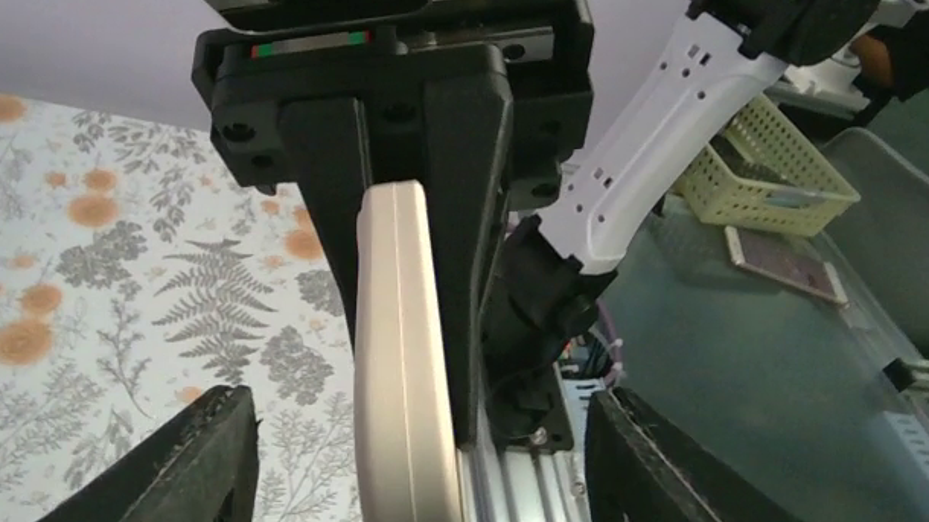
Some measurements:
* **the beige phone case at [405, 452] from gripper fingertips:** 0.012 m
